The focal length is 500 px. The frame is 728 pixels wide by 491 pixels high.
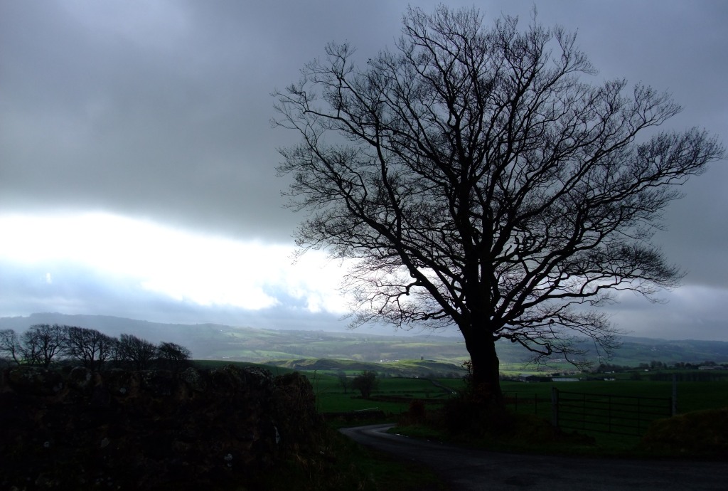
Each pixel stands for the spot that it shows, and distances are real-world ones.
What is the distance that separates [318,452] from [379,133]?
44.5 ft

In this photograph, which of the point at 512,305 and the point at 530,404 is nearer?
the point at 512,305

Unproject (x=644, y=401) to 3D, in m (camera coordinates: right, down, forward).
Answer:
(31.91, 17.75, 56.75)

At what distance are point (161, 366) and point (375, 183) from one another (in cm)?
1094

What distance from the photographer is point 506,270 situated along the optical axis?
21047 mm

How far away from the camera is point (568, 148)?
62.6 feet

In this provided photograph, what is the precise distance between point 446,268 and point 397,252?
2.10 metres

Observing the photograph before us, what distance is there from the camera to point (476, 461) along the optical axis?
1408 centimetres

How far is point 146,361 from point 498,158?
55.5 feet

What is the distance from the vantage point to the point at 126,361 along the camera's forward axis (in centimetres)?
1967

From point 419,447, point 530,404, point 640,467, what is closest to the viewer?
point 640,467

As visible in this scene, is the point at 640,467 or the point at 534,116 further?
the point at 534,116

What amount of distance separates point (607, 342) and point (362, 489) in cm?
1448

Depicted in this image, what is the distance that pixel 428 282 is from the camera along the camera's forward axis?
815 inches

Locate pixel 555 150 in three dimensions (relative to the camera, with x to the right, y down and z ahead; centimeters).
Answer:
(724, -359, 1886)

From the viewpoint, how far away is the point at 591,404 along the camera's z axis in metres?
61.6

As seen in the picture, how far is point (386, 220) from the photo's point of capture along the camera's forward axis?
2012 cm

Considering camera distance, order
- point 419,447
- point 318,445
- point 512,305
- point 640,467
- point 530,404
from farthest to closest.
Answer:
1. point 530,404
2. point 512,305
3. point 419,447
4. point 640,467
5. point 318,445

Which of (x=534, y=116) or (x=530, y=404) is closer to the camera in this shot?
(x=534, y=116)

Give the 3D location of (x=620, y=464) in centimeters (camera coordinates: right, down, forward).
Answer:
(651, 556, 1268)

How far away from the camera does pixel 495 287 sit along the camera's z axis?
21.0 metres

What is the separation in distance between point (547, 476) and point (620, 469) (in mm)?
2049

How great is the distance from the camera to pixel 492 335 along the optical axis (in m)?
20.8
